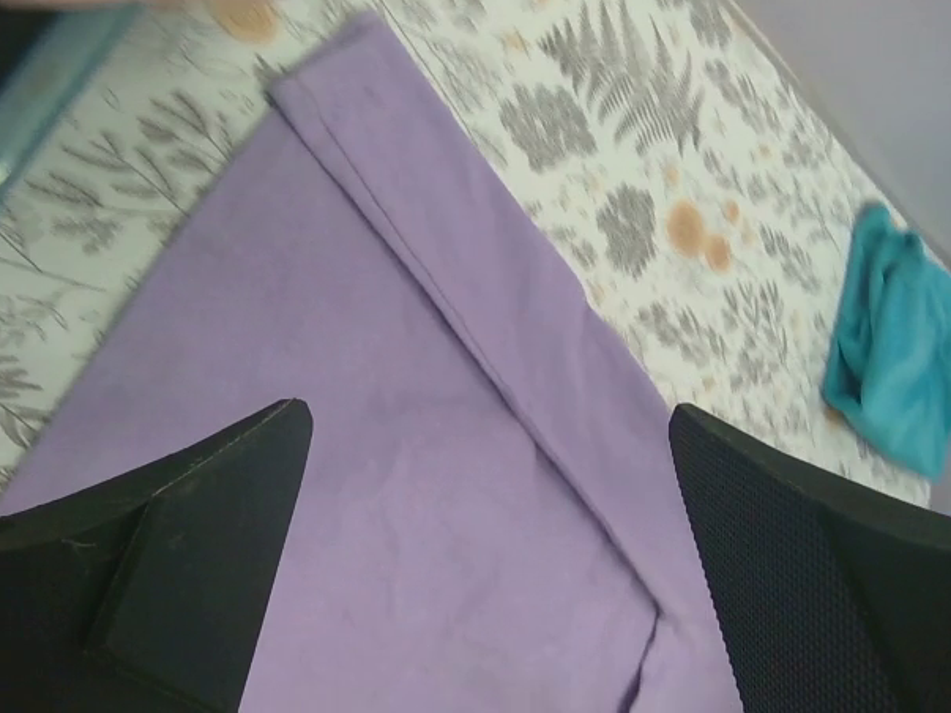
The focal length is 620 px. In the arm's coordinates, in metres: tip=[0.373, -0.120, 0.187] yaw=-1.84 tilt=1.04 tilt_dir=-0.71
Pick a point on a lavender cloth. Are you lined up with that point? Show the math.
Lavender cloth: at (491, 556)
Where the gripper would land, going straight down: (270, 382)
Offset right in the picture ≈ 0.127 m
Offset up in the picture ≈ -0.104 m
Picture right, in the arm's axes = (cos(yaw), sin(yaw)) = (cos(-1.84), sin(-1.84)) = (-0.266, -0.964)
Picture up, in the arm's axes = (-sin(yaw), cos(yaw)) = (0.964, -0.266)
Move = offset right × picture right + offset up × picture up = 0.127 × (-0.266, -0.964) + (-0.104) × (0.964, -0.266) = (-0.134, -0.095) m
New position = tip + move = (0.373, -0.120) + (-0.134, -0.095) = (0.239, -0.215) m
Length of the move = √((-0.134)² + (-0.095)²) = 0.164 m
Lined up (within 0.02 m)? 0.164 ≥ 0.02, so no
